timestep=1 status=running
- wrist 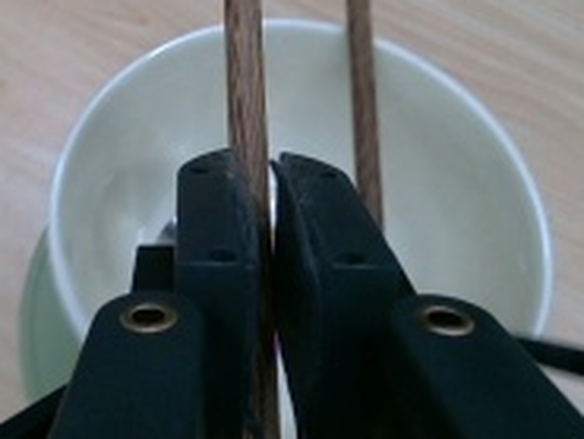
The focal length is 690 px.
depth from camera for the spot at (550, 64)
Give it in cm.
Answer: 30.5
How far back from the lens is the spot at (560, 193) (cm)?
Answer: 27.3
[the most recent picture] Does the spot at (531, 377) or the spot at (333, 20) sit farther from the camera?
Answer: spot at (333, 20)
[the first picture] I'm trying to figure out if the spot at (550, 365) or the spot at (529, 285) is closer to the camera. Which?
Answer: spot at (550, 365)
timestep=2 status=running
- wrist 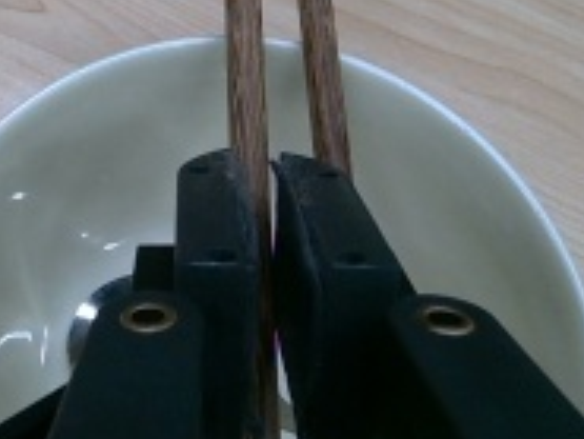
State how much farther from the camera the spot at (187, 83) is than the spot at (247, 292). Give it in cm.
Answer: 6.3
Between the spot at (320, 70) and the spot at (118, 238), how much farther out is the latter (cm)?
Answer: 4.5
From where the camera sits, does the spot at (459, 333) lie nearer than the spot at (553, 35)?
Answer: yes
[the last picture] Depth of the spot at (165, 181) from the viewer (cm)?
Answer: 16.5
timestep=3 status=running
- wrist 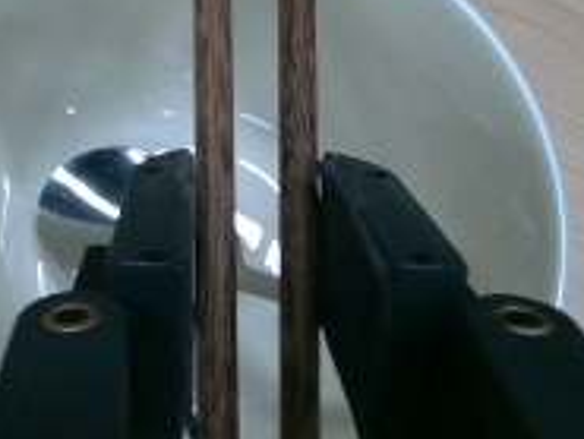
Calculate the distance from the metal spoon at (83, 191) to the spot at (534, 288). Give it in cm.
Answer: 9.4
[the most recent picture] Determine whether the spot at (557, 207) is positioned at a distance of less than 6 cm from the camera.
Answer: no
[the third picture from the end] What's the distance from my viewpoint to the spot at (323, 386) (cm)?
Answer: 8.0
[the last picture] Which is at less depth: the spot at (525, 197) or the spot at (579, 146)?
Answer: spot at (525, 197)
